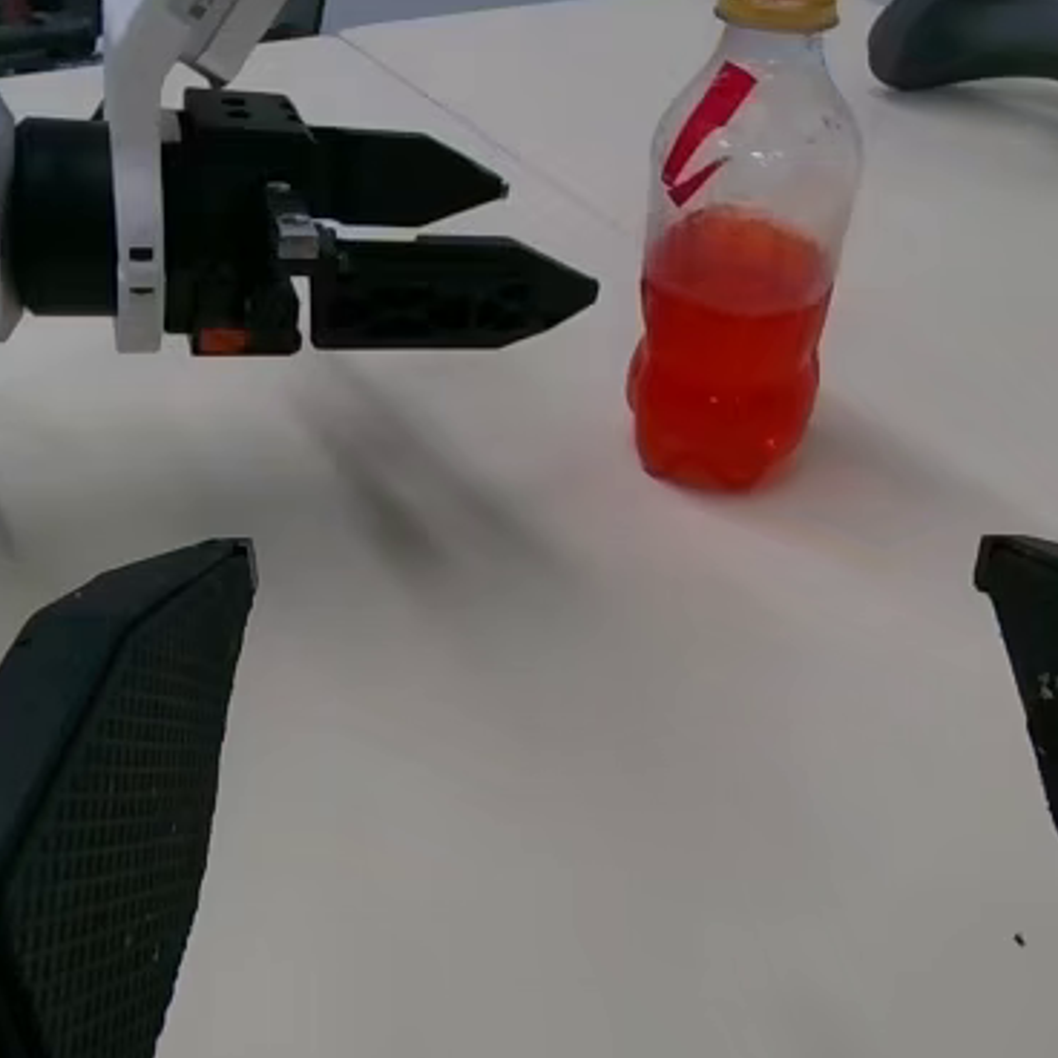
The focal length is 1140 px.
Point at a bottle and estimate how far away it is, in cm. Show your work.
Pixel: (754, 179)
Opposite edges: (651, 188), (846, 225)
Span in the image = √((846 - 651)² + (225 - 188)²) = 198 px
Real span ≈ 5.5 cm
Distance = focal length × real span / span in the image = 1140 × 5.5 / 198 = 31.7 cm
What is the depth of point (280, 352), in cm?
29.4
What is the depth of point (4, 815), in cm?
6.0
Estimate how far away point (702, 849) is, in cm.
25.4
